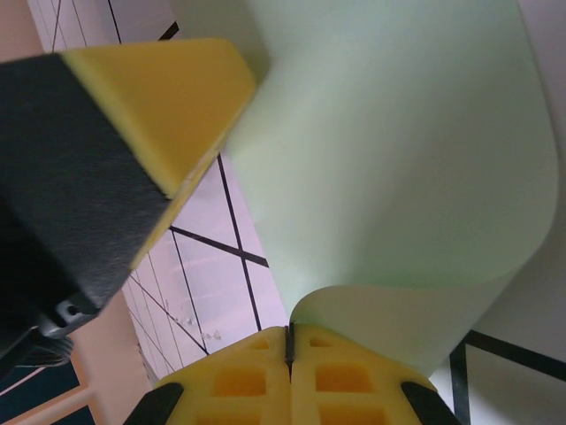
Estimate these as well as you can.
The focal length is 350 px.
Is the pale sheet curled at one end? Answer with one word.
Yes

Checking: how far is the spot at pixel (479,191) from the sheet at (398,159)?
1.9 centimeters

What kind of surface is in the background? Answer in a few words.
White with black lines

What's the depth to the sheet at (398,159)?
7.8 centimeters

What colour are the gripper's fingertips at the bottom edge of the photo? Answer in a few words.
Yellow

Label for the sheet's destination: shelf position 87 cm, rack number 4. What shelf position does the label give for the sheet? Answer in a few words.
87 cm

